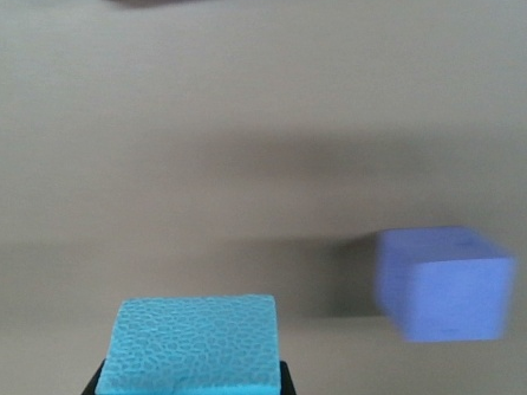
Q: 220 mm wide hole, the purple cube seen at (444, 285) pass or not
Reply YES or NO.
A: YES
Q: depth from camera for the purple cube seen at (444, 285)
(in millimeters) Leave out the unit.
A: 293
